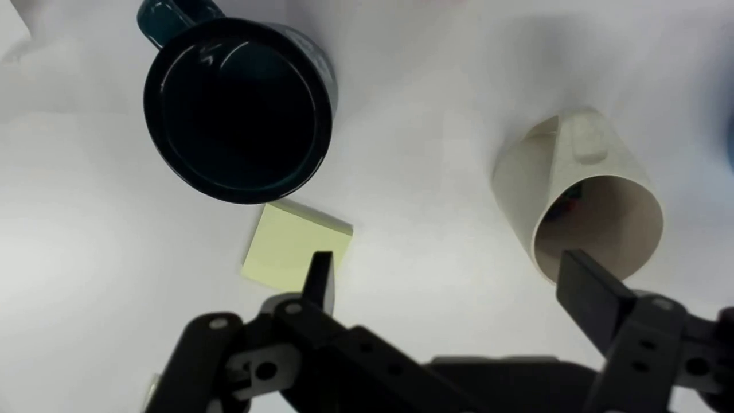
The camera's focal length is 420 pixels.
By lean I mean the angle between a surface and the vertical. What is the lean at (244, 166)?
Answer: 14°
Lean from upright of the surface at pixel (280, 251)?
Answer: 89°
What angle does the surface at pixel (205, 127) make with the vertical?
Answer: 12°
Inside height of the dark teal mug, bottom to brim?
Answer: 3.5 inches
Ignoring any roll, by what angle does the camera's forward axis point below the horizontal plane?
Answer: 63°
